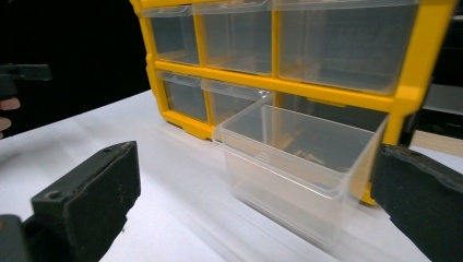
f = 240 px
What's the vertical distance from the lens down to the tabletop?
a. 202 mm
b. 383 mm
a.
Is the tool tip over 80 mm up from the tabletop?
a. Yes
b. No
a.
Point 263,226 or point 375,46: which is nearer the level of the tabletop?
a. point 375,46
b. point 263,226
b.
